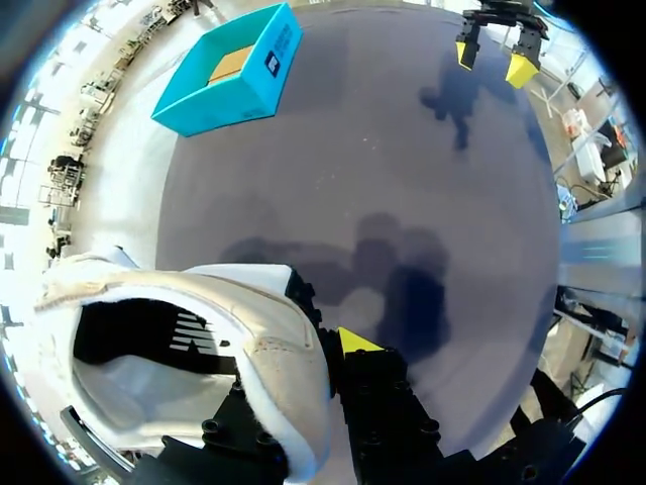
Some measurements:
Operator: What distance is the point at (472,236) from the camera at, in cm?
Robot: ~29.1 centimetres
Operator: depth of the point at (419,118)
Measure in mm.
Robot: ~317 millimetres
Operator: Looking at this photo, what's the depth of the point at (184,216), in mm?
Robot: ~431 millimetres
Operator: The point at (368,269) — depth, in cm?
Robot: ~33.0 centimetres
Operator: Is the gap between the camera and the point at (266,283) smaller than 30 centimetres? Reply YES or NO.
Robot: YES
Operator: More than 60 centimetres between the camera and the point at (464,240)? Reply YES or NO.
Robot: NO
